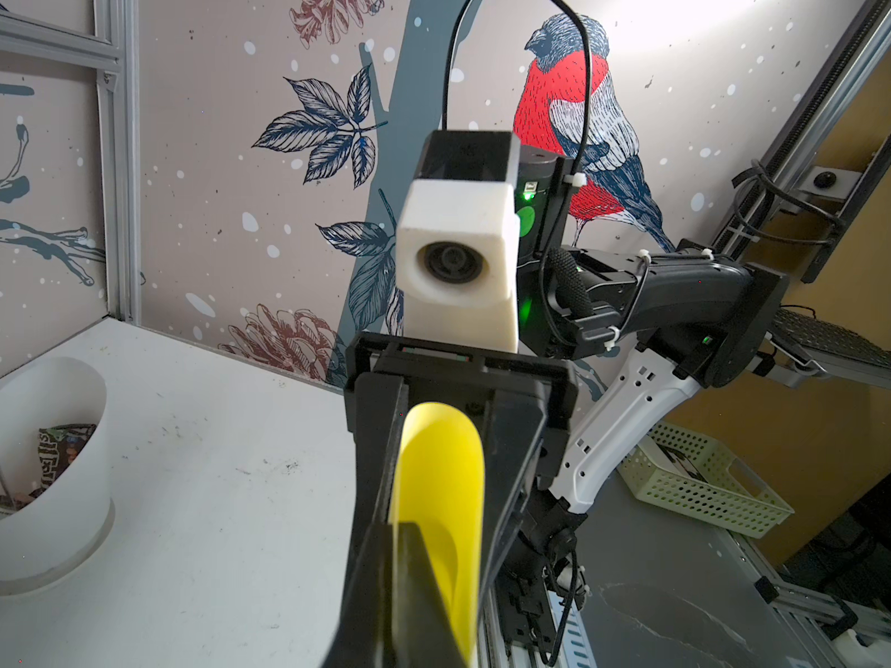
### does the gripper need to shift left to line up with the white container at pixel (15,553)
yes

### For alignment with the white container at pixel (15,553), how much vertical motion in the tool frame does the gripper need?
down 218 mm

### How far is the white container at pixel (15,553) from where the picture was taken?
319 mm

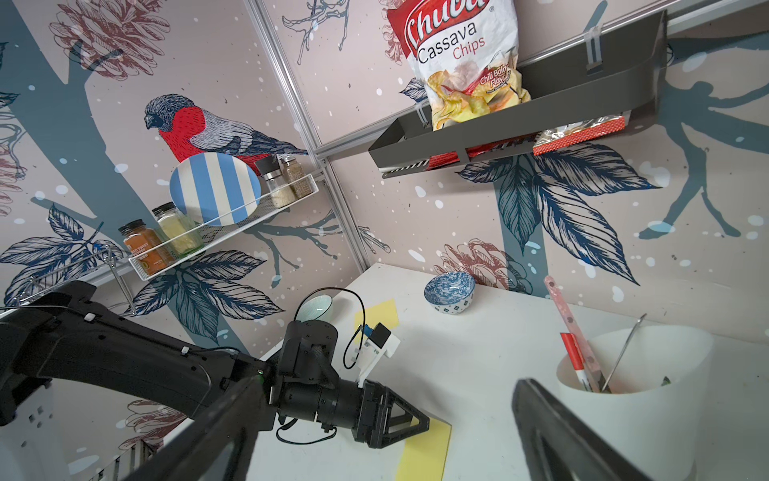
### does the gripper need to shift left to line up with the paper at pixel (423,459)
no

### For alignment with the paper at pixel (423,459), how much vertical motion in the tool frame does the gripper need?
down 347 mm

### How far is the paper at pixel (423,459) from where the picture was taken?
384 mm

